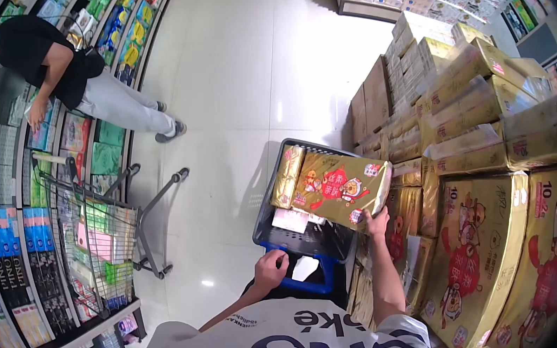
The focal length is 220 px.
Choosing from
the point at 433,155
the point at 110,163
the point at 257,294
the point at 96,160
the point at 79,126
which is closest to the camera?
the point at 433,155

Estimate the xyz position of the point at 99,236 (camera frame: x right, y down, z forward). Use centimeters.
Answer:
(-94.0, 35.0, 82.5)

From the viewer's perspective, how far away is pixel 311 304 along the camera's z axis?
366mm

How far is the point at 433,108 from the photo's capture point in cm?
46.7

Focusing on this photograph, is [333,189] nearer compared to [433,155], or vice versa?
[433,155]

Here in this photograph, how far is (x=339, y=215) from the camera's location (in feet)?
2.574

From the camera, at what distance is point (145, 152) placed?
1.496 m

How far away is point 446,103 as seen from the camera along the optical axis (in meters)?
0.399

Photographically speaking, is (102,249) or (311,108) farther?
(311,108)

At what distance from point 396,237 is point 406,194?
0.540 feet

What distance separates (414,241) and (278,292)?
427mm

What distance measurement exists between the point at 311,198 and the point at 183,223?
0.973 metres

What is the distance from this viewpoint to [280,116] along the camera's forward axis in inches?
55.22

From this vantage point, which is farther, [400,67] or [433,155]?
[400,67]

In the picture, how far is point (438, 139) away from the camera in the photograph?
465 mm

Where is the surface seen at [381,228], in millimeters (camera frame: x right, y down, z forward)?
(323, 172, 608)

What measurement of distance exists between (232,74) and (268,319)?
60.82 inches

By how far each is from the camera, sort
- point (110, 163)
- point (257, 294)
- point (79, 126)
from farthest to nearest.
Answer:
point (110, 163) → point (79, 126) → point (257, 294)

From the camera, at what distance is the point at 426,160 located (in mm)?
534

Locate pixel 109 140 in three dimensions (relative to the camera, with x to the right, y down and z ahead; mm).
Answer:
(-1209, -232, 1199)

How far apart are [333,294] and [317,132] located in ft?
3.411

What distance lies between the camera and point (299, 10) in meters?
1.400

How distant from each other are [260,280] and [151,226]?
1329mm
